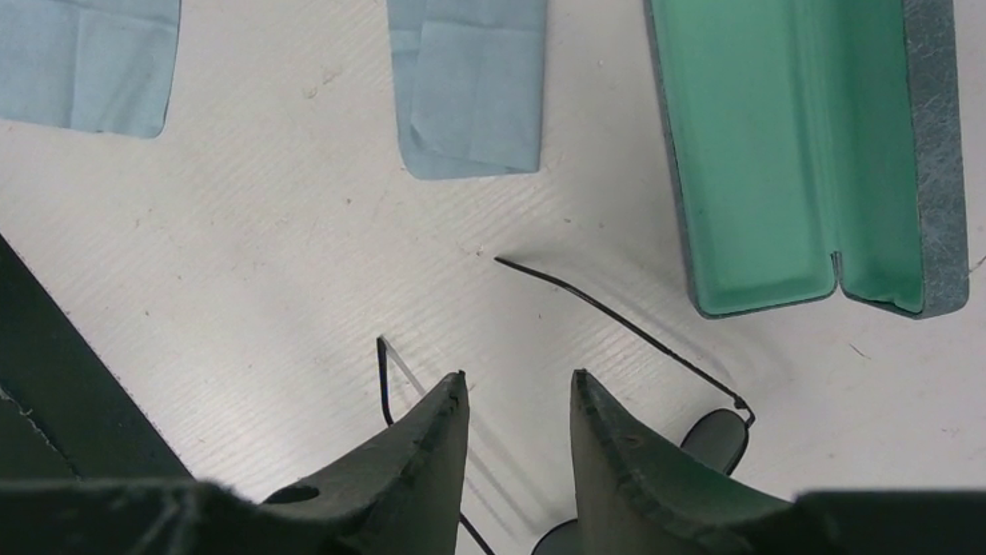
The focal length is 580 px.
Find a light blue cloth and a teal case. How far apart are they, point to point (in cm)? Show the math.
Light blue cloth: at (468, 35), depth ≈ 27.5 cm
Teal case: at (806, 78), depth ≈ 25.8 cm
Gap across the image ≈ 15.6 cm
Depth gap = 27.5 - 25.8 = 1.7 cm
Distance = sqrt(gap across the image^2 + depth gap^2) = sqrt(15.6^2 + 1.7^2) = 15.7 cm
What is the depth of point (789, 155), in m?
0.271
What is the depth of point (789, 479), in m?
0.305
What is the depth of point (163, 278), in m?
0.311
